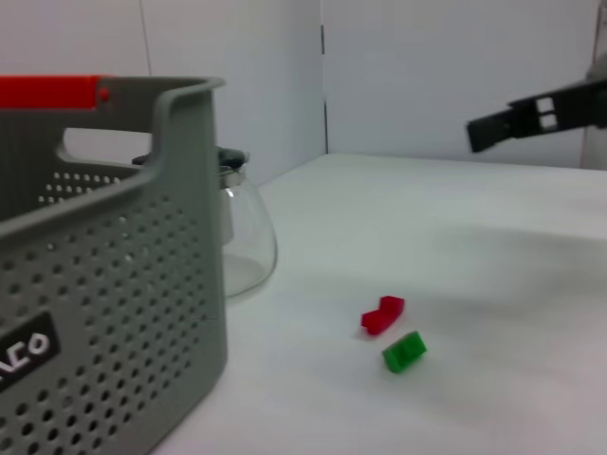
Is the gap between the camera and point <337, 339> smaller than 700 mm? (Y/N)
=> Y
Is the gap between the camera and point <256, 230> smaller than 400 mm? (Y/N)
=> N
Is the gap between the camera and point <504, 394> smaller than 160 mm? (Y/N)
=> N
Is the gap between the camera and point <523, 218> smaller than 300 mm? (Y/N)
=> N
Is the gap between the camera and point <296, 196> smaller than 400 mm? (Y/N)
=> N
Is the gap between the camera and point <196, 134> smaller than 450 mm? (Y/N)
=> Y
